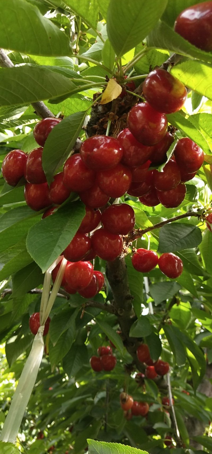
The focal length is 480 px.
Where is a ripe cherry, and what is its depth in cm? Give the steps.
Location: (164, 92)
Edge pixels: (148, 75), (180, 108)
Apparent size = √((180 − 148)² + (108 − 75)²) = 46 px
True size ≈ 2.5 cm
Distance from the camera = focal length × true size / apparent size = 480 × 2.5 / 46 = 26.1 cm
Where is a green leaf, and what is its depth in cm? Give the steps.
Location: (65, 142)
Edge pixels: (47, 179), (78, 112)
Apparent size = √((78 − 47)² + (179 − 112)²) = 74 px
True size ≈ 4.6 cm
Distance from the camera = focal length × true size / apparent size = 480 × 4.6 / 74 = 29.8 cm
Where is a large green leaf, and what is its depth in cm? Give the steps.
Location: (54, 234)
Edge pixels: (33, 258), (80, 202)
Apparent size = √((80 − 33)² + (258 − 202)²) = 73 px
True size ≈ 4.1 cm
Distance from the camera = focal length × true size / apparent size = 480 × 4.1 / 73 = 27.0 cm
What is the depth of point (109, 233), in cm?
31.4
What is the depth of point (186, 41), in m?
0.219
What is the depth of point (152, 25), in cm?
24.4
